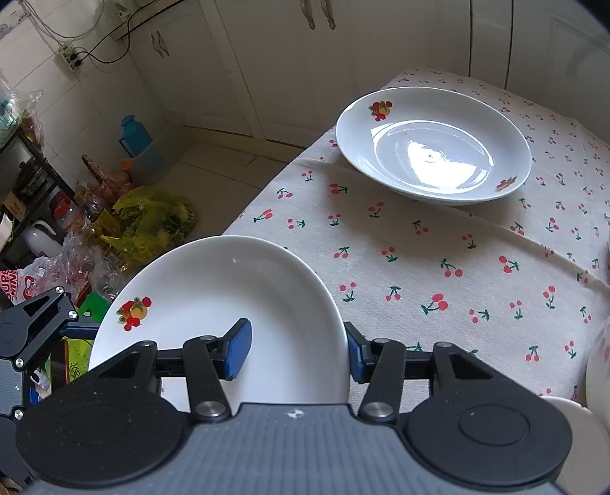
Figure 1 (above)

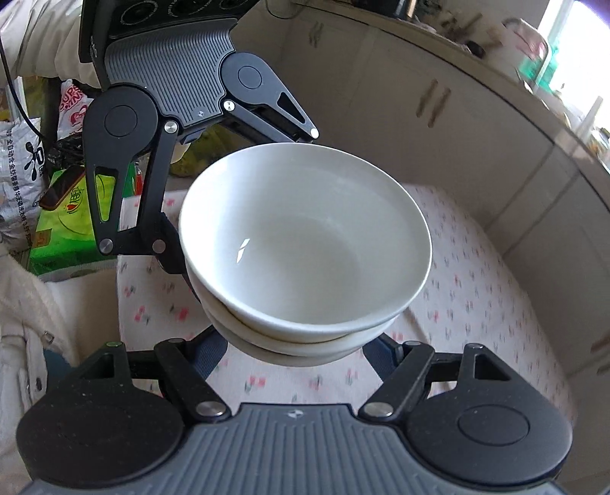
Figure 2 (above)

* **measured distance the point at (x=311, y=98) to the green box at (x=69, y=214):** 1.196 m
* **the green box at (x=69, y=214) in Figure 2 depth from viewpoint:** 0.490 m
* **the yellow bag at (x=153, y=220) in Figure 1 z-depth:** 0.931 m
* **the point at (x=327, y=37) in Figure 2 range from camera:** 1.002 m
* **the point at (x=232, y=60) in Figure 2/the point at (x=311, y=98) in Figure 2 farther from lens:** the point at (x=311, y=98) in Figure 2
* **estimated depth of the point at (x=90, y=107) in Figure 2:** 0.092 m
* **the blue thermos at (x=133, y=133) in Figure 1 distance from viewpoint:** 1.146 m
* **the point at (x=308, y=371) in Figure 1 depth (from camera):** 0.127 m
